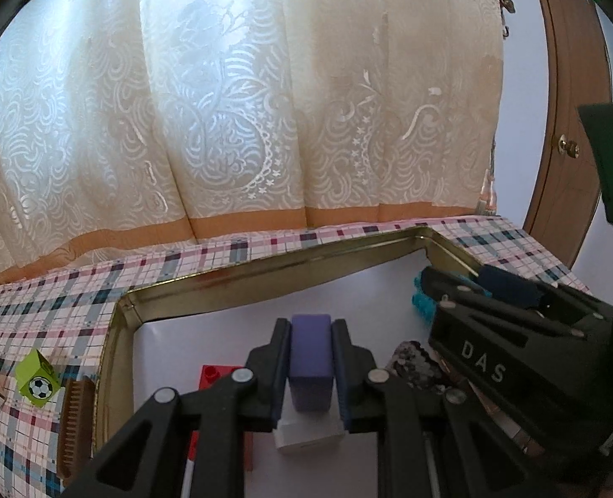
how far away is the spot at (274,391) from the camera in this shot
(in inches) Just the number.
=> 2.9
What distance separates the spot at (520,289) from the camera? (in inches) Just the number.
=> 4.7
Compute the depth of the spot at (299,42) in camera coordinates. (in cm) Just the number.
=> 20.9
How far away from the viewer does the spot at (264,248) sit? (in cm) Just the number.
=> 29.9
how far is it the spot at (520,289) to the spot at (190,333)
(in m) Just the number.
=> 0.237
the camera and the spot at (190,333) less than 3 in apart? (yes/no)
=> no
